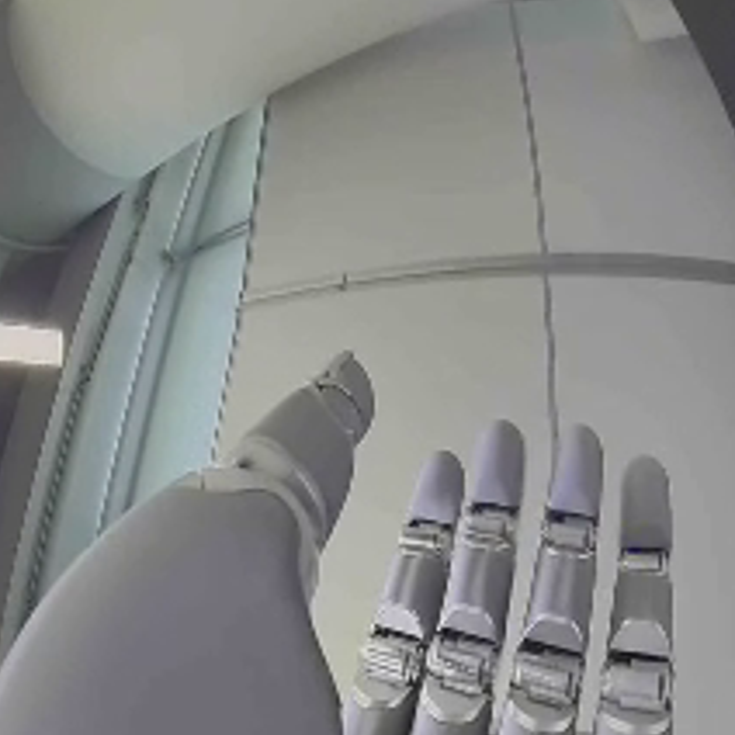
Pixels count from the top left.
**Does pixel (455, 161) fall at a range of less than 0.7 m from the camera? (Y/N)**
N

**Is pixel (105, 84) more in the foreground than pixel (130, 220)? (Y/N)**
Y

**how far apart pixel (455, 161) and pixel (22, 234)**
approximately 1.52 m

